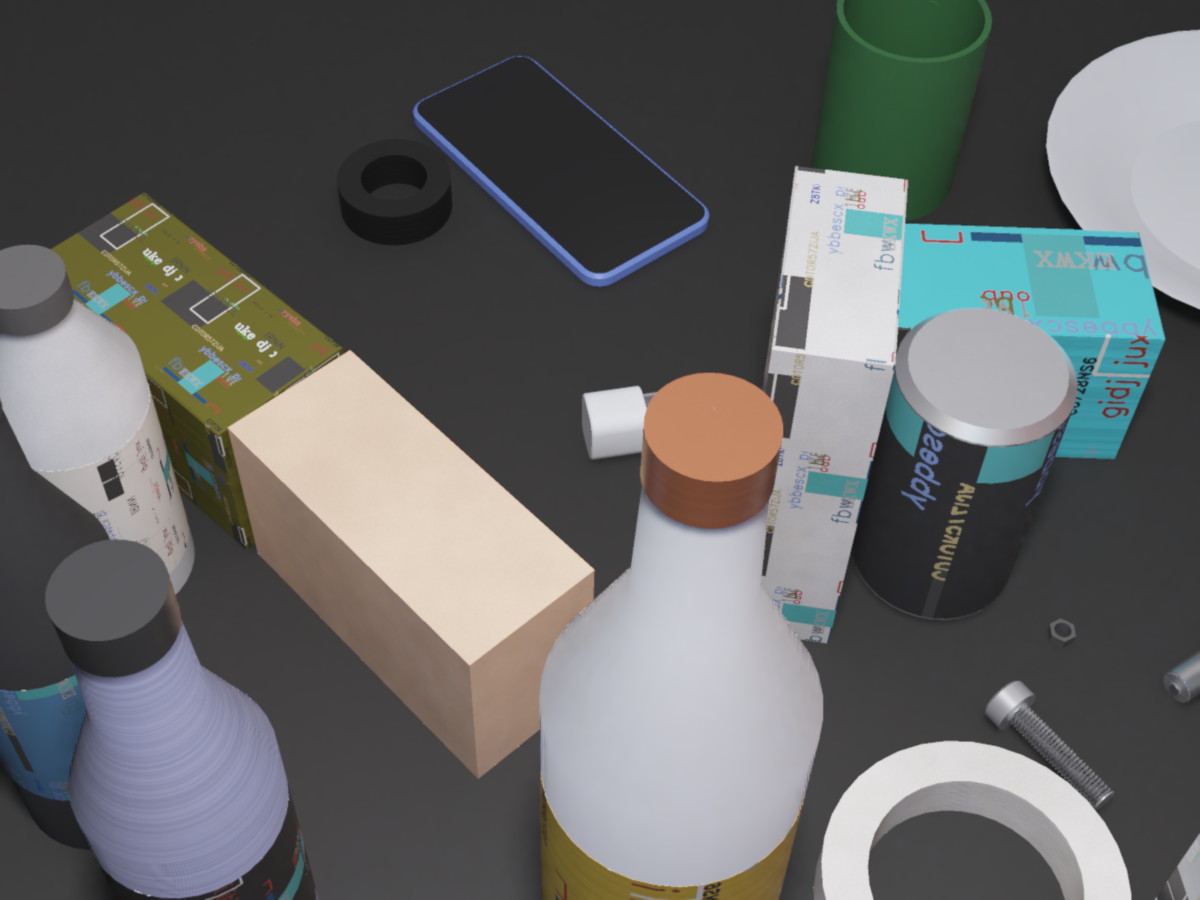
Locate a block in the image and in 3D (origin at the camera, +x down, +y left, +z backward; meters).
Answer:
(410, 555), at (0.038, 0.068, -0.604)

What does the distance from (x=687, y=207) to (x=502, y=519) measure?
10.48 inches

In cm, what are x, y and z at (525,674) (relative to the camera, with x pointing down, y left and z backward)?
(8.1, 2.7, -61.5)

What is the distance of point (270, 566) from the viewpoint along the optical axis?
2.296 ft

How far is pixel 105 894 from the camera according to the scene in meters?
0.610

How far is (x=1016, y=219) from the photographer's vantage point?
0.837 meters

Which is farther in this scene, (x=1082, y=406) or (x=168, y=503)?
(x=1082, y=406)

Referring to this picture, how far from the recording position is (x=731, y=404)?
0.367m

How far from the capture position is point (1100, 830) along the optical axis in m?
0.608

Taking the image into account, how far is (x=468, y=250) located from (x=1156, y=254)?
0.330 m

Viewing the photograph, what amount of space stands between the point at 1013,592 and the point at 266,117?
1.466 ft

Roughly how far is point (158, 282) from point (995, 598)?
0.365 m

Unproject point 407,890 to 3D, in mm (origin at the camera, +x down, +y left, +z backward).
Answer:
(160, 70, -614)

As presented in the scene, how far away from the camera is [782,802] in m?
0.442

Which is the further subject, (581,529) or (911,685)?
(581,529)

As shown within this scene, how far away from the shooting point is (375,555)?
60.4cm

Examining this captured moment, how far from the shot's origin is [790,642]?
43.3 cm

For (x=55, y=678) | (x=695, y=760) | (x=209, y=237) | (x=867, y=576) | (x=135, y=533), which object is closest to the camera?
(x=695, y=760)
